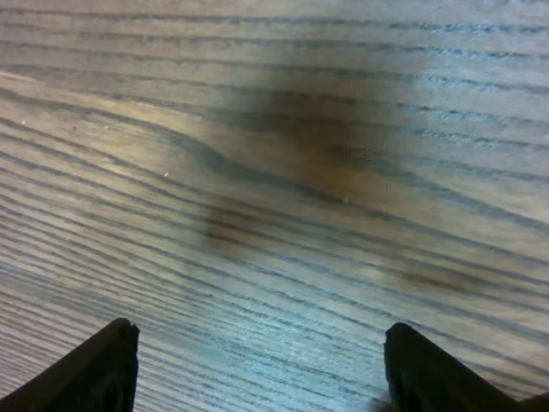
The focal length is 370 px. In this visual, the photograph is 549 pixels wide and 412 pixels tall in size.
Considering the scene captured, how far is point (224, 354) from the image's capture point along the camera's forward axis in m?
0.132

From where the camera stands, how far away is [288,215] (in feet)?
0.380

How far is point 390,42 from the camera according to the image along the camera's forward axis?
0.100 m

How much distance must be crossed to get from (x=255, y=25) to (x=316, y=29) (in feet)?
0.057

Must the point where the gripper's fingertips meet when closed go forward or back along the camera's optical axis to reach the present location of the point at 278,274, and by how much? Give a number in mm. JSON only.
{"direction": "forward", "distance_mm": 26}

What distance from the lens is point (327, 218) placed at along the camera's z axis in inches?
4.47

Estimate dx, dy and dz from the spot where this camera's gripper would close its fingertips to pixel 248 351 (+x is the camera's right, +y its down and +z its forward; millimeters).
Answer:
(-8, 17, 35)

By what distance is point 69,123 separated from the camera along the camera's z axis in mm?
125

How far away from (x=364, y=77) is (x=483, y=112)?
33 millimetres

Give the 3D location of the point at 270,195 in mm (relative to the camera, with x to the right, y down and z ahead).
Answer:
(-1, -3, 116)

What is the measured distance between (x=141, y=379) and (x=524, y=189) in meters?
0.145

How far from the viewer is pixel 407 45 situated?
0.099 meters

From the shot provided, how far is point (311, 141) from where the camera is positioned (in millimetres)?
110

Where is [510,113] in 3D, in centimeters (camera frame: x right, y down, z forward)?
(6.2, -2.4, 9.7)

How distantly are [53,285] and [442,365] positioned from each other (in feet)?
0.450

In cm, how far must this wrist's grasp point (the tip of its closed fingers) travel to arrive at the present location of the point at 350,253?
3.7

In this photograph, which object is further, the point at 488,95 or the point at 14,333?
the point at 14,333

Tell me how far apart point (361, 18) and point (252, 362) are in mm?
114

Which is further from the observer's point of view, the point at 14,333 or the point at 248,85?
the point at 14,333

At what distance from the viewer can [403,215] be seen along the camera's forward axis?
0.109 meters

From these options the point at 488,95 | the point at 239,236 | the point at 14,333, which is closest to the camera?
the point at 488,95

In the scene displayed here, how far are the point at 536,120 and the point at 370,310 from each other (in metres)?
0.070

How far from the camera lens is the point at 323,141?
0.109 metres

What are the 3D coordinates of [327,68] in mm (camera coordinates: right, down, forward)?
(15, -39, 104)

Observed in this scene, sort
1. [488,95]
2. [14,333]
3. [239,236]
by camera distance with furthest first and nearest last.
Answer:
[14,333] > [239,236] > [488,95]

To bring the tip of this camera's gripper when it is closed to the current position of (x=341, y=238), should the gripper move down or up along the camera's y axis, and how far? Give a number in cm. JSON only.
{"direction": "up", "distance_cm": 2.4}

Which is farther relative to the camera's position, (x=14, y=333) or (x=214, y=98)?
(x=14, y=333)
